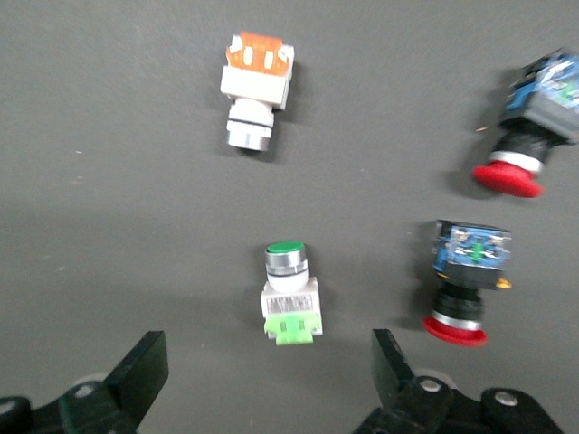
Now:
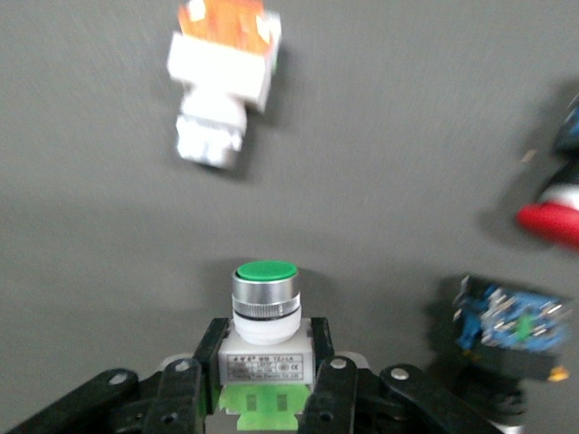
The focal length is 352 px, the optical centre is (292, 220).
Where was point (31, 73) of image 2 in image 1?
[121, 96]
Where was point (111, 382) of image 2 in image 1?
on the gripper
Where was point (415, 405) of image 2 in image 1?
on the gripper
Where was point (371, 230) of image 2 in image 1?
[367, 191]
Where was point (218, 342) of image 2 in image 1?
on the gripper
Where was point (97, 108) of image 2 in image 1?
[167, 116]
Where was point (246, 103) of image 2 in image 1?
[273, 106]
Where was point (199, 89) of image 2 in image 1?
[240, 99]
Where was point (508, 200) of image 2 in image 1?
[468, 162]
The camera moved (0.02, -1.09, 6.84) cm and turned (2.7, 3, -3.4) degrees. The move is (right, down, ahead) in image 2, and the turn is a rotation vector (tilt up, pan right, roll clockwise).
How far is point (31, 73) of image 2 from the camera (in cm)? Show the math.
In image 1: (121, 96)
Lens distortion: small
Corrected for the turn = (121, 96) rotated by (-2.7, -3, 3.4) degrees = (108, 101)
Disparity in x = 108 − 31 = 77 px
Pixels from centre = 108 − 292 = -184 px
Depth = (focal length × move right − pixels from centre × move ahead) / disparity = (352 × 0.02 − (-184) × 6.84) / 77 = (7.04 − (-1258.56)) / 77 = 1265.6 / 77 = 16.4 cm
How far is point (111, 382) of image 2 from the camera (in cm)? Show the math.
In image 1: it moves with the camera, so can't triangulate
Depth ≈ 10.7 cm
